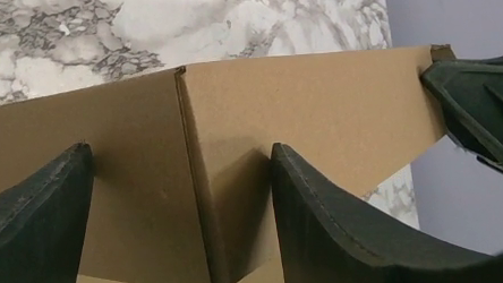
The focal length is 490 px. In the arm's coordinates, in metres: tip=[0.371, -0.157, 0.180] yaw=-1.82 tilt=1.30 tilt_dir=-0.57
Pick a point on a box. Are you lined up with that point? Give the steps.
Box: pixel (181, 126)
Going straight down, the gripper lands at: (181, 153)
Gap right in the picture ≈ -0.019 m
Gap up in the picture ≈ 0.003 m
Picture right, in the arm's axes = (cos(yaw), sin(yaw)) = (cos(-1.82), sin(-1.82)) = (-0.247, -0.969)
Picture up, in the arm's axes = (-sin(yaw), cos(yaw)) = (0.969, -0.247)
Move = gap right × picture right + gap up × picture up = -0.019 × (-0.247, -0.969) + 0.003 × (0.969, -0.247) = (0.008, 0.018) m
Goal = tip + move = (0.371, -0.157) + (0.008, 0.018) = (0.379, -0.139) m
Length of the move = √(0.008² + 0.018²) = 0.01970 m
Lined up (within 0.02 m)? 0.01970 < 0.02, so yes
